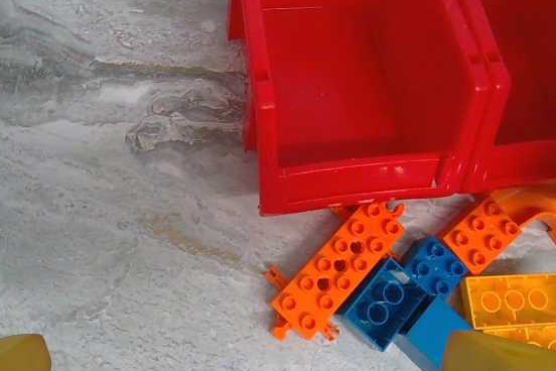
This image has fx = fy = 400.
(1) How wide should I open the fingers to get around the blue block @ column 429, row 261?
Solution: I'd estimate 4 cm.
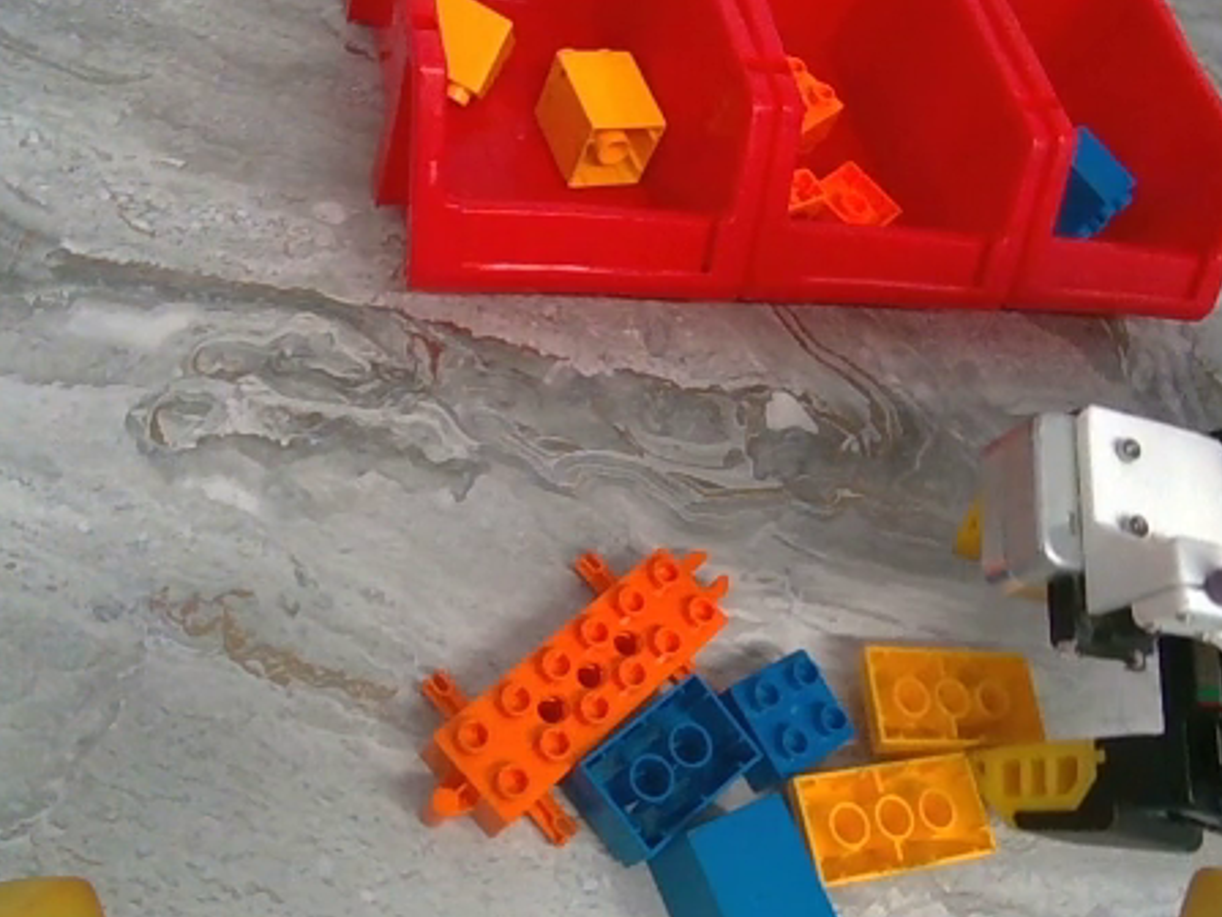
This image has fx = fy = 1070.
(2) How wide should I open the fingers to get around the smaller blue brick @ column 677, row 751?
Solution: I'd estimate 3 cm.
